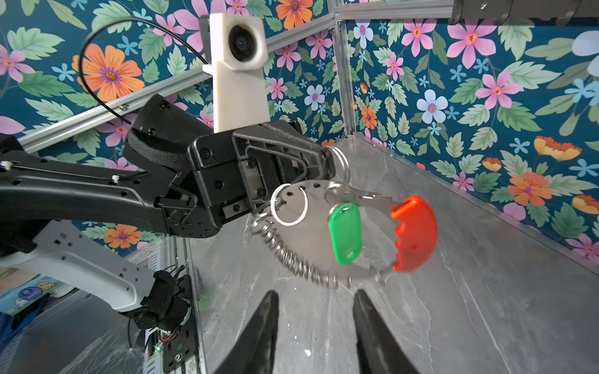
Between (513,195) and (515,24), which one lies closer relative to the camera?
(515,24)

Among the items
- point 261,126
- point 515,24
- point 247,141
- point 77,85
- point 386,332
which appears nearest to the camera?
point 386,332

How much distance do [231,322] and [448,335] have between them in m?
0.444

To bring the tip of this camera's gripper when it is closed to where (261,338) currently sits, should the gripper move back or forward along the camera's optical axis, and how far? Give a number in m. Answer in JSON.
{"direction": "back", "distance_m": 0.027}

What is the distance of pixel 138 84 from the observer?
0.526m

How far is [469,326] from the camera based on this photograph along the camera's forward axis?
379mm

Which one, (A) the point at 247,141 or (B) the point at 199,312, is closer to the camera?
(A) the point at 247,141

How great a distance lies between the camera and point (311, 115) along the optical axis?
82.6cm

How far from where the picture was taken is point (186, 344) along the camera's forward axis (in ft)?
1.508

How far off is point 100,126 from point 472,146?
92.5 centimetres

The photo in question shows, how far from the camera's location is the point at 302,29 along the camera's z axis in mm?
641

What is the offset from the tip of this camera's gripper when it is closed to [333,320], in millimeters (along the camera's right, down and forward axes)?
(42, 222, 341)

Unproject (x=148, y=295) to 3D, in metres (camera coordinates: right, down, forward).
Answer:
(-0.322, 0.209, 0.407)

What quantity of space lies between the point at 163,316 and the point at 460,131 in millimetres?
794

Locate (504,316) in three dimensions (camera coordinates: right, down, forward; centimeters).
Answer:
(34.1, 22.9, 37.6)

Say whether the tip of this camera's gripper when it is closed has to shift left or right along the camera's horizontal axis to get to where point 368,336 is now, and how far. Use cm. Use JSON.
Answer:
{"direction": "right", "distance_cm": 1.9}

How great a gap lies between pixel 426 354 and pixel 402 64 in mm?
624

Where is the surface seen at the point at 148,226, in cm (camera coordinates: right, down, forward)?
(-19.2, 5.0, 24.3)

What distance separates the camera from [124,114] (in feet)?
1.695

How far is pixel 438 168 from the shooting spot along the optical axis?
637 mm

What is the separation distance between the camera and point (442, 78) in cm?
50.5

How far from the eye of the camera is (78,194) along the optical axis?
0.226 metres

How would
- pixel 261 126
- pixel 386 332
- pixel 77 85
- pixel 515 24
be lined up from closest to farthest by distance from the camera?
pixel 386 332 < pixel 261 126 < pixel 515 24 < pixel 77 85

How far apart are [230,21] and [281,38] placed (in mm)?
563

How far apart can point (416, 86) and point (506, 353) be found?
559mm

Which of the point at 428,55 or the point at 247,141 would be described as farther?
the point at 428,55

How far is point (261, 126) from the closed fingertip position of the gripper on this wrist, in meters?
0.128
